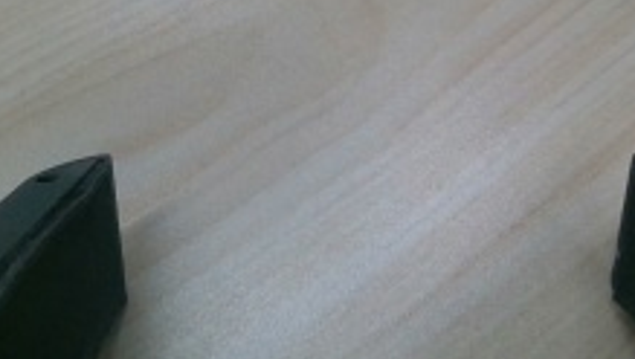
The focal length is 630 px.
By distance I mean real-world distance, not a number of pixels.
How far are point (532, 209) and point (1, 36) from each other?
0.361 feet

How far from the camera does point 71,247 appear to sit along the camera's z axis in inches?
2.98

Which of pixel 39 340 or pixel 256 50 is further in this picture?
pixel 256 50

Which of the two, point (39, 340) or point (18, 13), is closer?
point (39, 340)

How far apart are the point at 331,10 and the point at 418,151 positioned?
3.7 cm

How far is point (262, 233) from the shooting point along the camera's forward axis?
10.9 centimetres

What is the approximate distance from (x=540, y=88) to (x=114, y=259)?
0.279 feet

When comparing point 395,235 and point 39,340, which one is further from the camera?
point 395,235

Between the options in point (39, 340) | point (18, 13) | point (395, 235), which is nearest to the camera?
point (39, 340)

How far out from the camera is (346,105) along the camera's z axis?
121 millimetres

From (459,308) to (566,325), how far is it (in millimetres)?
17

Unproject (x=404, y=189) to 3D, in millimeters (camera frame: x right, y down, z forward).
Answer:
(15, 2, 113)

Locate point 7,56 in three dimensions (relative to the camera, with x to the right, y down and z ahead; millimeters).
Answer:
(-63, -25, 125)

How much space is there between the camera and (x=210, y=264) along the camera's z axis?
107 millimetres

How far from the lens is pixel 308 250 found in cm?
10.8

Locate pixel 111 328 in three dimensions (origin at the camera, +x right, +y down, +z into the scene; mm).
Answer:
(-31, 22, 95)

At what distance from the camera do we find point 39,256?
0.225ft

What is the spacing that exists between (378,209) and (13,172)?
67 millimetres

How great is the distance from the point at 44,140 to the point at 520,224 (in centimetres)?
8.8

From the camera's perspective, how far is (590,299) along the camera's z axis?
105 millimetres

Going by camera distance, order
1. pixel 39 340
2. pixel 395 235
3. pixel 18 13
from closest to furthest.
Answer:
pixel 39 340
pixel 395 235
pixel 18 13

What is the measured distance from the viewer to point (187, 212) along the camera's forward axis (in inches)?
4.36

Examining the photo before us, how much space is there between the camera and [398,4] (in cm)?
13.2
